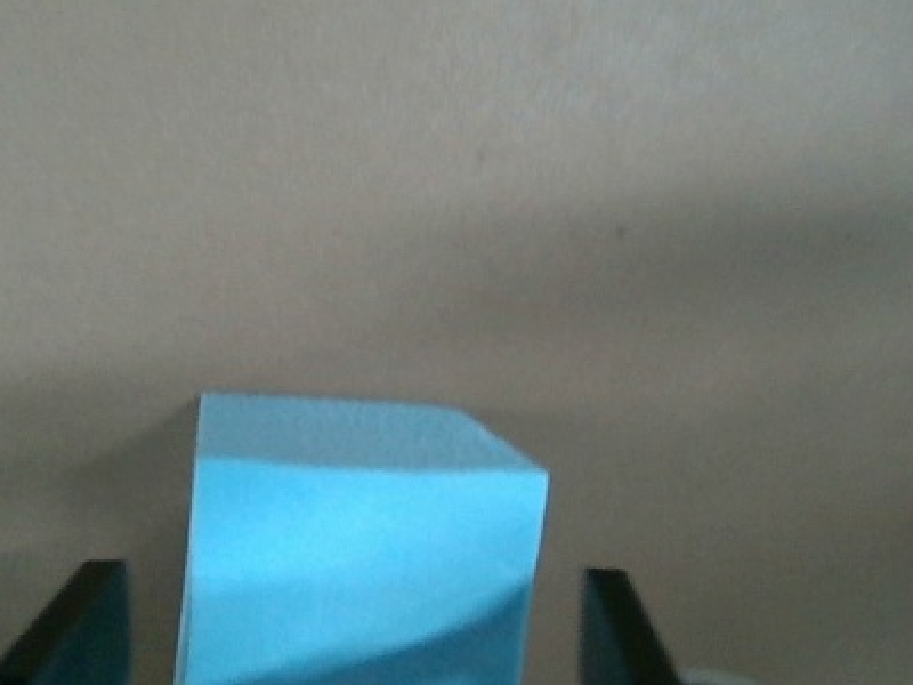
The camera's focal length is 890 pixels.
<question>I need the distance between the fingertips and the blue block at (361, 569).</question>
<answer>3.2 centimetres</answer>
